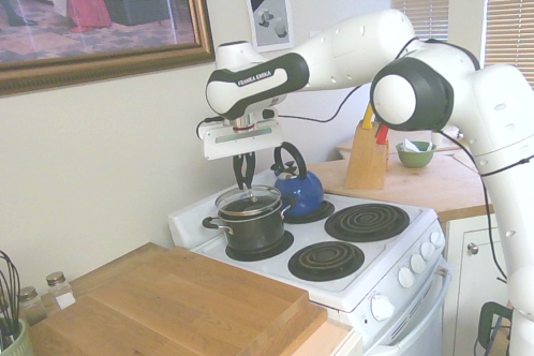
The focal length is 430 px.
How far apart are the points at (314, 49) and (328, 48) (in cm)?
2.6
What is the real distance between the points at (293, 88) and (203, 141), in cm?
32.4
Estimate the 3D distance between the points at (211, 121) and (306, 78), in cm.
33.6
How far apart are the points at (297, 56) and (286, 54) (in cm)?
2.6
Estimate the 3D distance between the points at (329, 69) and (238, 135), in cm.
36.7
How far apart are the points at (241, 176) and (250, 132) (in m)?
0.115
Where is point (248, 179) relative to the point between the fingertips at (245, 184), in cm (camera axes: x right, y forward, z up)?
1.1, -1.5, 1.3
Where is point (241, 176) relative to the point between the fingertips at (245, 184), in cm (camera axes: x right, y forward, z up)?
-0.3, -2.8, 2.0
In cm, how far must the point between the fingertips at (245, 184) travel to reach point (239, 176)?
3.7
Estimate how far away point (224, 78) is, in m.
0.798
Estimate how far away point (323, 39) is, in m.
0.706
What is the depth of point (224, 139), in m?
0.994
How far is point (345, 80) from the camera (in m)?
0.720
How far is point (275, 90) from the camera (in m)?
0.750
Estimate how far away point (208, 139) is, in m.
0.972
